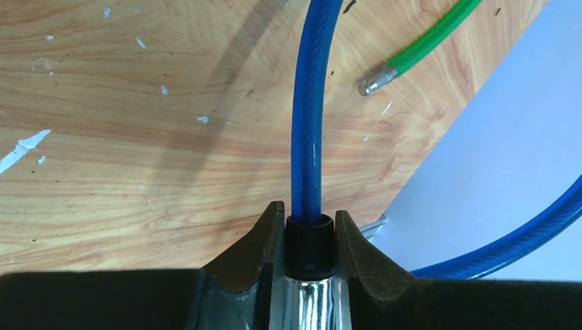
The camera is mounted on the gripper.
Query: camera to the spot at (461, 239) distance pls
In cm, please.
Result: Somewhere near 60 centimetres.
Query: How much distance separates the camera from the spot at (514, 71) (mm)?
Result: That's 559 millimetres.
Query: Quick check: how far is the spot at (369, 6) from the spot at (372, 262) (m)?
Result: It's about 0.15 metres.
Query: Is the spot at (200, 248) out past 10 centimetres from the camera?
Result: yes
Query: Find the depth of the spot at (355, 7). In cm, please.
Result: Looks like 18 centimetres.
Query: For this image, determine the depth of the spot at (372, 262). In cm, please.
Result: Its depth is about 9 centimetres.
